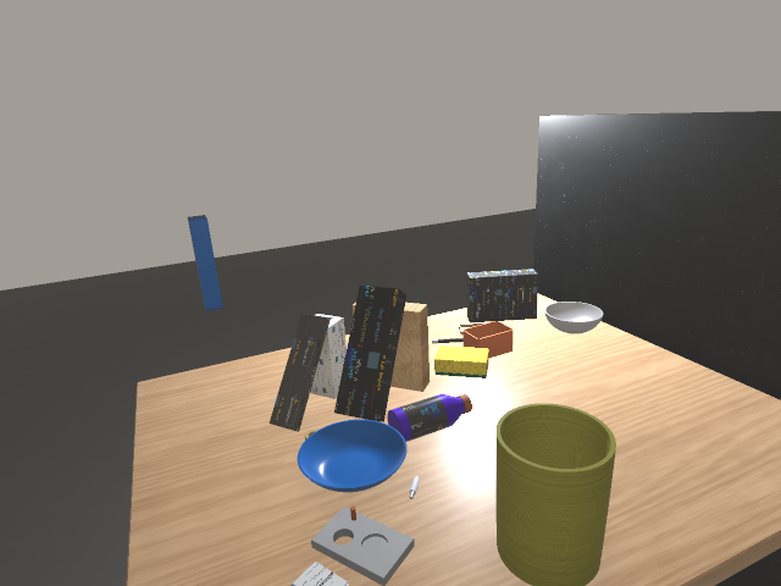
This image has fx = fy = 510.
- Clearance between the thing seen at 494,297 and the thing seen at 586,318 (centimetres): 3.0
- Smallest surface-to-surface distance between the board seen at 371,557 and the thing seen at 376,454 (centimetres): 1.8
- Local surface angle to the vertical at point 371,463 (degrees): 90
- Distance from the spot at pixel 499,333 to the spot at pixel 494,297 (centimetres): 18.0
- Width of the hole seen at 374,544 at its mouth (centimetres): 3.2
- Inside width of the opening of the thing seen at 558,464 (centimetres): 11.3
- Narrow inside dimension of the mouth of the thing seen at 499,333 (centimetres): 5.4
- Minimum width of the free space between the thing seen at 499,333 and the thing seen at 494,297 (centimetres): 11.0
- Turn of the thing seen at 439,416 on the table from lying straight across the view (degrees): 26
